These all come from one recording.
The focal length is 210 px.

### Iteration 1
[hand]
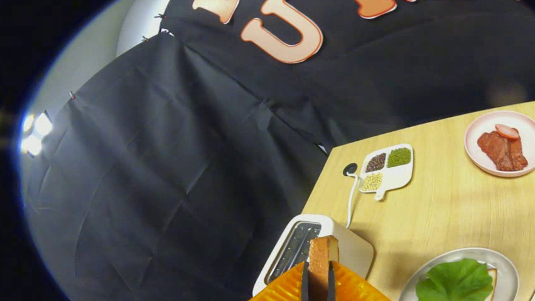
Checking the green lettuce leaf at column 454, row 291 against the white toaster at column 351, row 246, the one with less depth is the green lettuce leaf.
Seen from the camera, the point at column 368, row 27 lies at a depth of 0.460 m.

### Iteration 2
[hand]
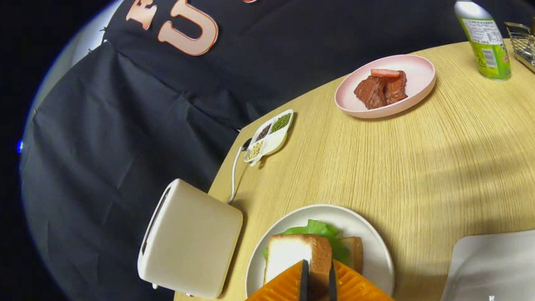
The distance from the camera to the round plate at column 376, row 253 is 0.150 m.
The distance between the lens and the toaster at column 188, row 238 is 0.295 m.
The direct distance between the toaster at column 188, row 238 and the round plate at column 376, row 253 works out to 0.281 m.
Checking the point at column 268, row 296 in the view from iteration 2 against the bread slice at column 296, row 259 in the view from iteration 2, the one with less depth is the point at column 268, row 296 in the view from iteration 2.
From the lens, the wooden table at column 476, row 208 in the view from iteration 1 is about 0.206 m away.

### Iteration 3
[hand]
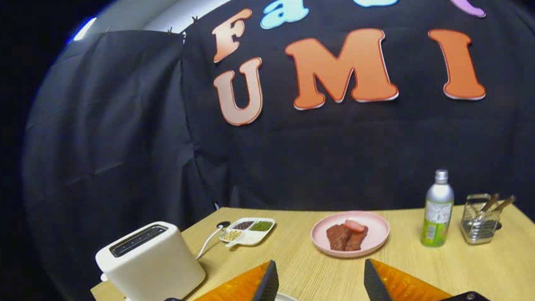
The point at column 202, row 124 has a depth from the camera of 1.194 m.
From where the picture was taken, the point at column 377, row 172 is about 0.638 m away.
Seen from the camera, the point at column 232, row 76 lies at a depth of 0.974 m.
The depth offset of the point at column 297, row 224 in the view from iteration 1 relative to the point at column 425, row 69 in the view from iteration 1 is -0.097 m.
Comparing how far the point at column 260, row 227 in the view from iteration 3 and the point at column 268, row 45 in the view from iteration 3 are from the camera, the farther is the point at column 268, row 45 in the view from iteration 3.
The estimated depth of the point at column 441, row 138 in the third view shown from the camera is 0.485 m.
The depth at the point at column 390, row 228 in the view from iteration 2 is 0.170 m.
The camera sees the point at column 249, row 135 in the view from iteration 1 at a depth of 1.112 m.
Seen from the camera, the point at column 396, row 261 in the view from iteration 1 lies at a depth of 0.270 m.
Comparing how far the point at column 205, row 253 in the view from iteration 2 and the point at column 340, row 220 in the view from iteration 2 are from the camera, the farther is the point at column 205, row 253 in the view from iteration 2.
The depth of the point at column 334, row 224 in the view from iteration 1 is 0.282 m.
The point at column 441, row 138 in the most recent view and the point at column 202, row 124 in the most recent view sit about 1.179 m from each other.
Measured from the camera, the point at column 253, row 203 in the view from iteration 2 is 0.416 m away.
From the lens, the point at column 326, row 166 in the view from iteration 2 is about 0.321 m away.
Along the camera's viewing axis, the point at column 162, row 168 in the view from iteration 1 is 0.878 m out.
